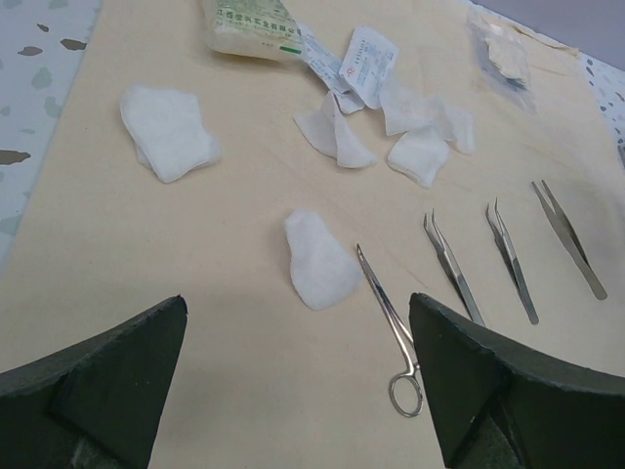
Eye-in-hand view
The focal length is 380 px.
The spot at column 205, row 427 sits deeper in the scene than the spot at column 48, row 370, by 13.1 centimetres.
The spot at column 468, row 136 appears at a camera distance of 39.6 centimetres.
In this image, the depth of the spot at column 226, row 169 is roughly 28.2 centimetres.
